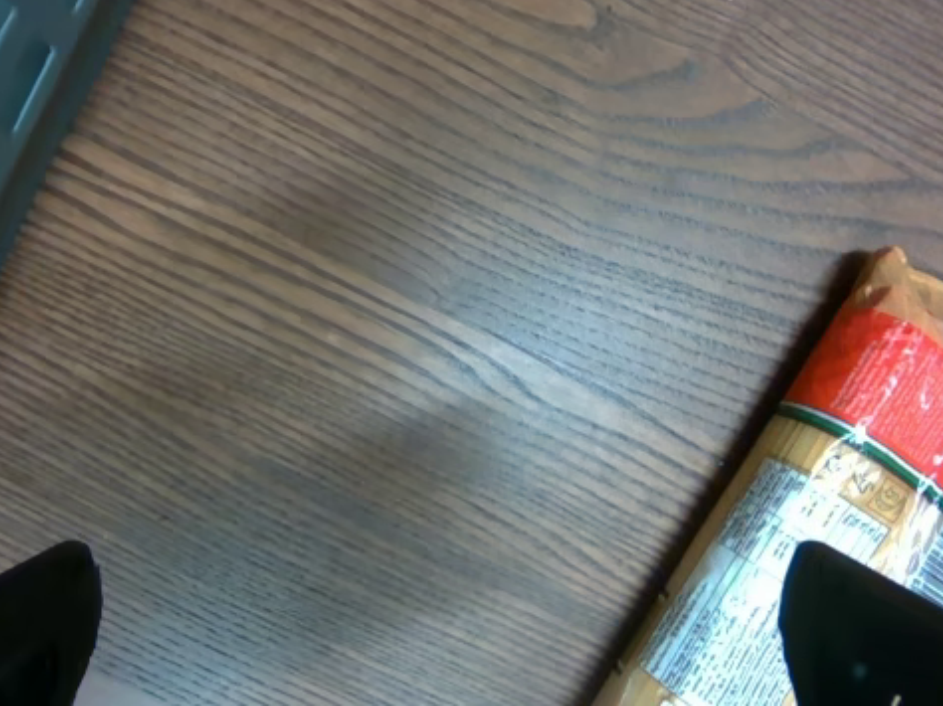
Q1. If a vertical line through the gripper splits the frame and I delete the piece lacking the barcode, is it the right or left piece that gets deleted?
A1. left

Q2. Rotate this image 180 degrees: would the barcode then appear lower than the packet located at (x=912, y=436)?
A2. no

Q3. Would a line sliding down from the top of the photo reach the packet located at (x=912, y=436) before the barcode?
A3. yes

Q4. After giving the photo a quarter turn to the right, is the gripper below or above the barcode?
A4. above

